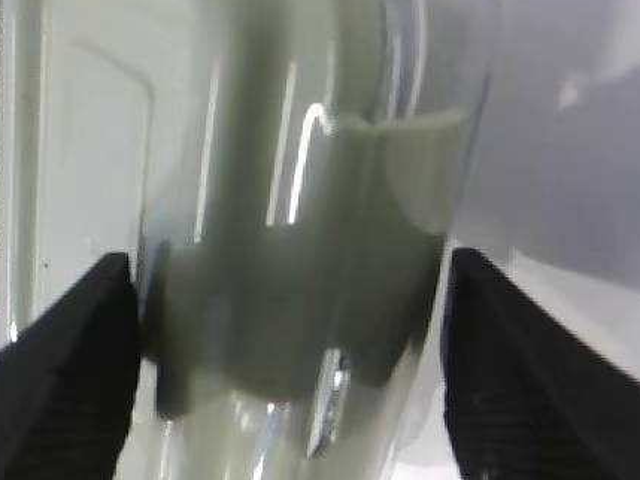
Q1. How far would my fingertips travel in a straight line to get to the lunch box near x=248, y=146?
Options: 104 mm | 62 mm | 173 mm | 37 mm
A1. 37 mm

